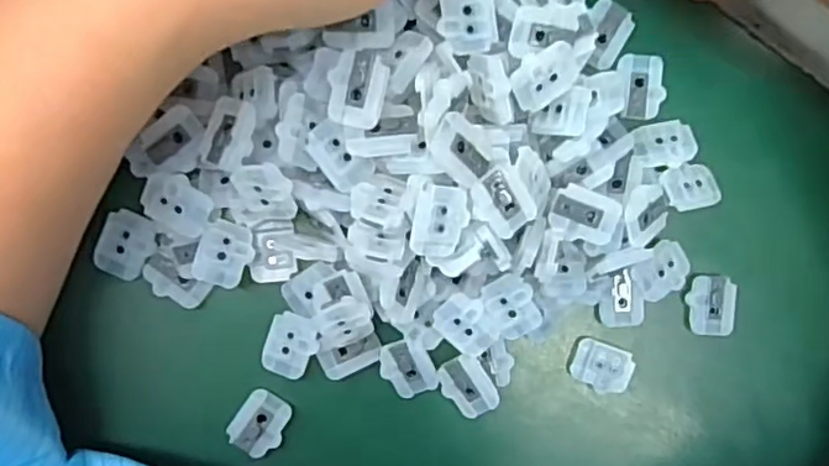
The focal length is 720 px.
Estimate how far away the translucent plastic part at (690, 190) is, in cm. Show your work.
Opposite edges: (664, 195), (716, 180)
Physical size ≈ 1.9 cm
Size in the image = √((716 − 664)² + (195 − 180)²) = 54 px
Depth = focal length × physical size ÷ size in the image = 720 × 1.9 ÷ 54 = 25.3 cm
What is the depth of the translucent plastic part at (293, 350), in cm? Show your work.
Opposite edges: (302, 316), (278, 376)
Physical size ≈ 2.2 cm
Size in the image = √((302 − 278)² + (376 − 316)²) = 65 px
Depth = focal length × physical size ÷ size in the image = 720 × 2.2 ÷ 65 = 24.4 cm
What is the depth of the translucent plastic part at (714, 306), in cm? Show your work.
Opposite edges: (711, 275), (711, 336)
Physical size ≈ 2.2 cm
Size in the image = 336 − 275 = 61 px
Depth = focal length × physical size ÷ size in the image = 720 × 2.2 ÷ 61 = 26.0 cm
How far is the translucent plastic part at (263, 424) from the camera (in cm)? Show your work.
Opposite edges: (280, 397), (242, 453)
Physical size ≈ 2.3 cm
Size in the image = √((280 − 242)² + (453 − 397)²) = 68 px
Depth = focal length × physical size ÷ size in the image = 720 × 2.3 ÷ 68 = 24.4 cm
